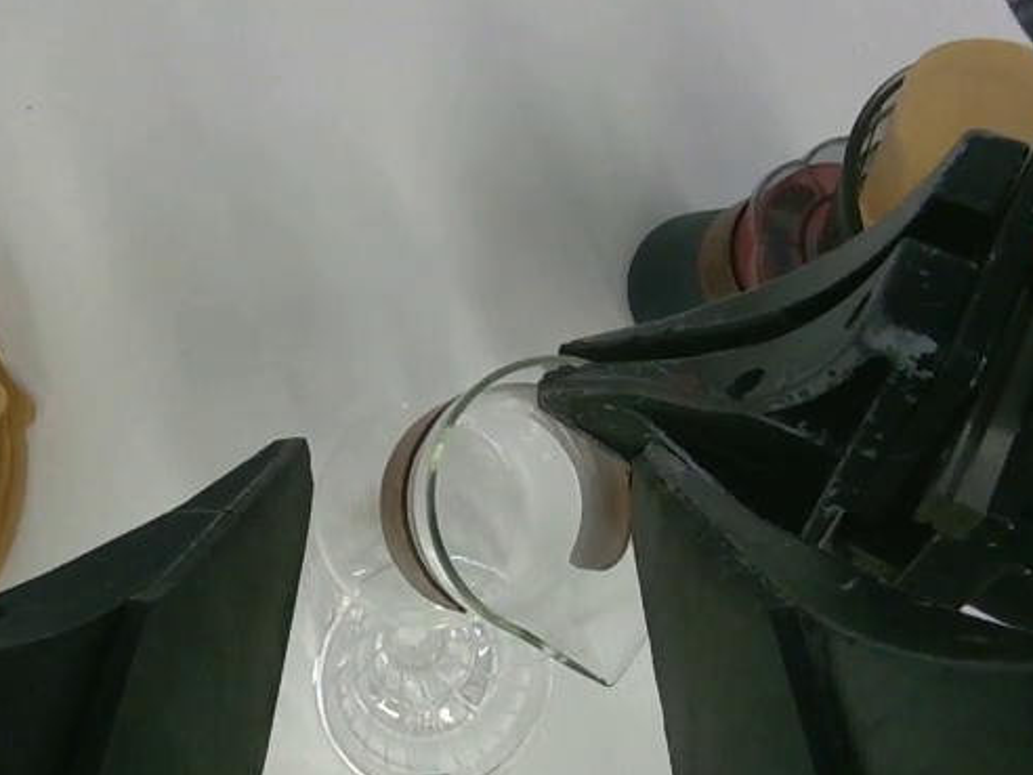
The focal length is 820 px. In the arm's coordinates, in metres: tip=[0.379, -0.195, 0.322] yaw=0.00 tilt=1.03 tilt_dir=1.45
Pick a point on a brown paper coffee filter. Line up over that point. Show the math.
Brown paper coffee filter: at (992, 87)
Where the gripper would land: (413, 474)
Gap right in the image ≈ 0.197 m
Gap up in the image ≈ 0.131 m
Image right, in the arm's axes = (cos(yaw), sin(yaw)) = (cos(0.00), sin(0.00)) = (1.000, 0.000)
Image up, in the arm's axes = (-sin(yaw), cos(yaw)) = (0.000, 1.000)
Move = gap right × image right + gap up × image up = 0.197 × (1.000, 0.000) + 0.131 × (0.000, 1.000) = (0.197, 0.131) m
Goal = tip + move = (0.379, -0.195) + (0.197, 0.131) = (0.576, -0.064) m
Distance to move = √(0.197² + 0.131²) = 0.237 m
Already lined up (within 0.02 m)? 0.237 ≥ 0.02, so no
